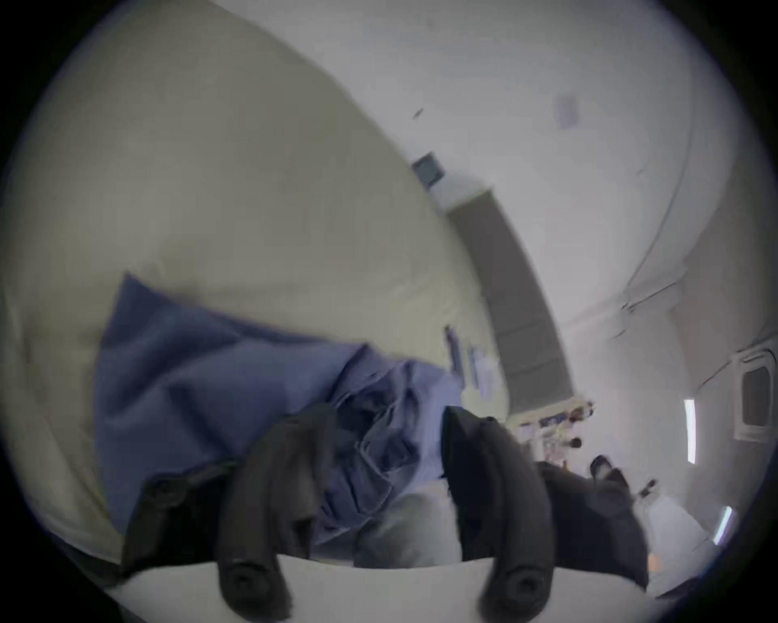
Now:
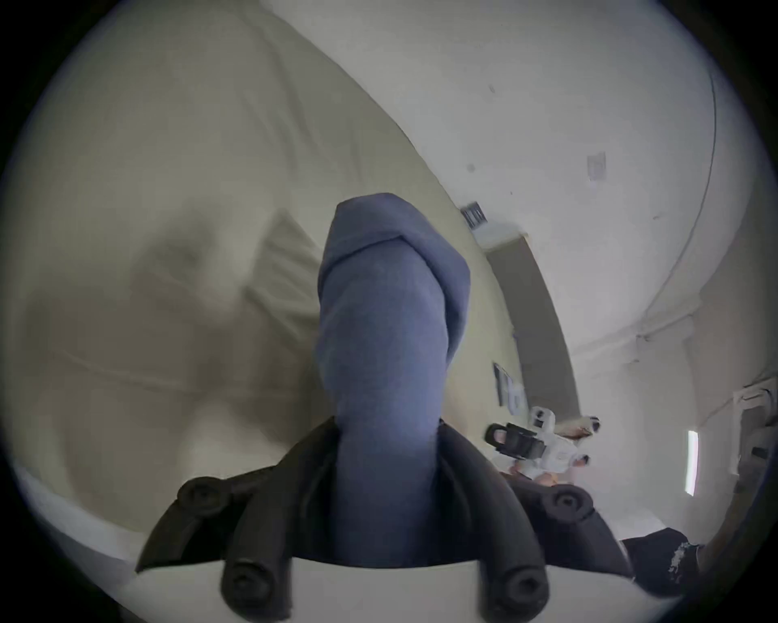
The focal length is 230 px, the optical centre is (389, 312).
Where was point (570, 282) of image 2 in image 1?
[549, 250]
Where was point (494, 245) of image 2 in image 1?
[455, 202]
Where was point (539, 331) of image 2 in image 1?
[514, 292]
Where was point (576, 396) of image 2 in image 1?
[567, 369]
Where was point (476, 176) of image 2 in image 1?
[425, 122]
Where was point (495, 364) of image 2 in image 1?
[449, 330]
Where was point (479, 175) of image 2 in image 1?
[428, 121]
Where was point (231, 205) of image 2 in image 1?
out of view
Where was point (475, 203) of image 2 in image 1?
[431, 155]
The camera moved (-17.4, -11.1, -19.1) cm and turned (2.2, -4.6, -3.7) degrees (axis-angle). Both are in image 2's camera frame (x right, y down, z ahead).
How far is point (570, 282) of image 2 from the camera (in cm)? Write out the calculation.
Same point in image 1: (549, 250)
Lens distortion: too large to triangulate
Depth by eye ≈ 183.3 cm
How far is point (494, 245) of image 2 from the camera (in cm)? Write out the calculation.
Same point in image 1: (455, 202)
Lens distortion: too large to triangulate
Depth by eye ≈ 140.5 cm
